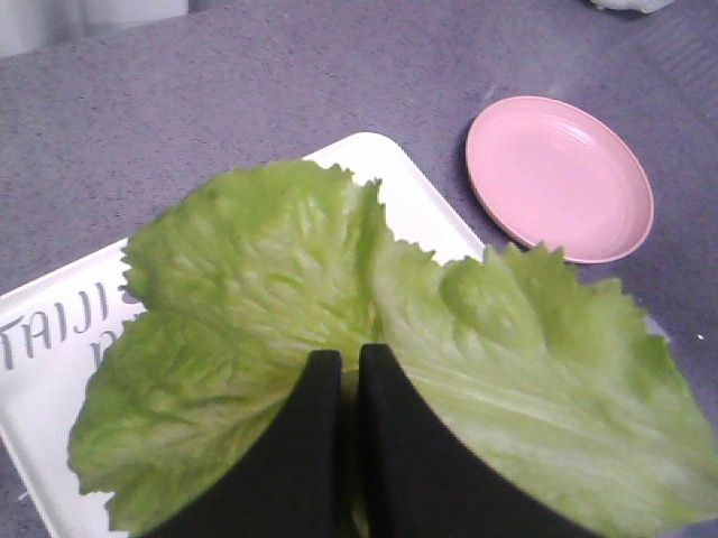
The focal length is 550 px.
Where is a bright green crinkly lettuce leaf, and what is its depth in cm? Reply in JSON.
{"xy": [277, 262], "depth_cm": 13.3}
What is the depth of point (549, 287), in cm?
13.8
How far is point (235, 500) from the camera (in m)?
0.065
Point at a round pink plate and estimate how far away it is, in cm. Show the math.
Location: (557, 178)
Opposite edges: (468, 135), (649, 226)
Size in pixels = sqrt((649 - 468)**2 + (226 - 135)**2) = 203 px
Actual size ~ 19.5 cm
Depth = focal length * actual size / size in pixels = 550 * 19.5 / 203 = 52.8 cm
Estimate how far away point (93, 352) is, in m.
0.387
